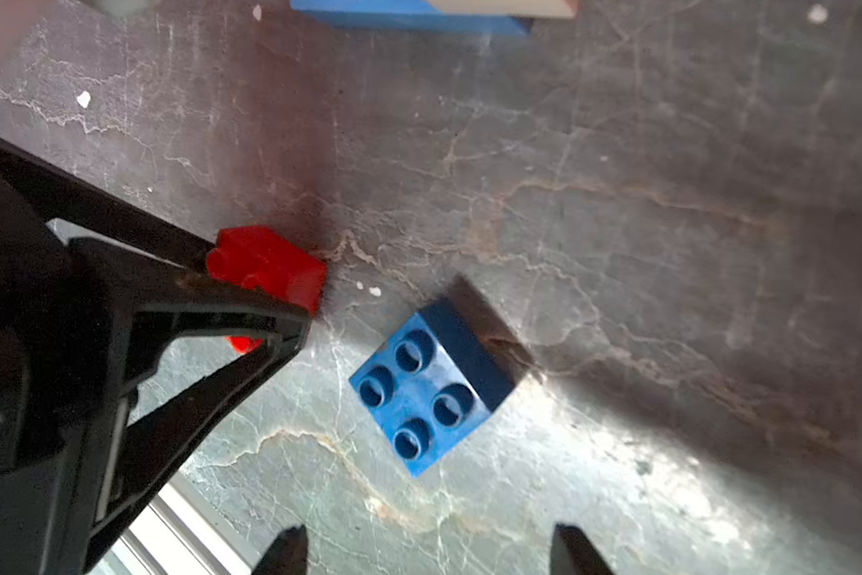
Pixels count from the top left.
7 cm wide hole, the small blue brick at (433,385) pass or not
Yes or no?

yes

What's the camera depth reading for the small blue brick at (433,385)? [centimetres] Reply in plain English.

The small blue brick at (433,385) is at a depth of 14.0 cm.

